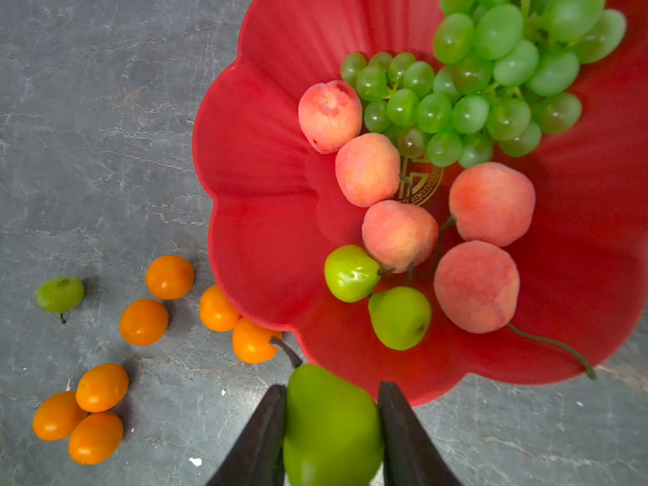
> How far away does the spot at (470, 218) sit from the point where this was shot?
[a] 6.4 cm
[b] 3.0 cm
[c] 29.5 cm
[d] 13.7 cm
[d] 13.7 cm
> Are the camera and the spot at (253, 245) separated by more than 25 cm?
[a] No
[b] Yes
[a] No
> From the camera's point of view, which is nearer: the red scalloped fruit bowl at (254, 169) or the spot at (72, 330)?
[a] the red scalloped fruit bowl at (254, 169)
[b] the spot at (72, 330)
[a] the red scalloped fruit bowl at (254, 169)
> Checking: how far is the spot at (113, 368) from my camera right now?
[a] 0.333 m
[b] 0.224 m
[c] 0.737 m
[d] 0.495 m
[b] 0.224 m
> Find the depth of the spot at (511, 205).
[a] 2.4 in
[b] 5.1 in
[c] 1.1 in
[b] 5.1 in
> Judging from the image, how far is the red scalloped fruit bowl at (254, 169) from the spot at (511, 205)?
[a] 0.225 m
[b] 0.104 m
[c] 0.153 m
[c] 0.153 m
